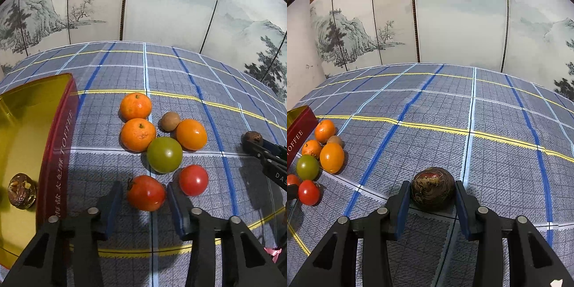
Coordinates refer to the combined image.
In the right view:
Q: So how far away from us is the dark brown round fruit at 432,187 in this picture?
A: 0.100 m.
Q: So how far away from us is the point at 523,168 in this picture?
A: 0.132 m.
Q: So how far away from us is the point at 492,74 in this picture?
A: 0.348 m.
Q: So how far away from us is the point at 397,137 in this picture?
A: 0.176 m.
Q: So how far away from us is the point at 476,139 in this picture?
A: 0.166 m.
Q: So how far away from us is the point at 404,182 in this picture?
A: 0.108 m.
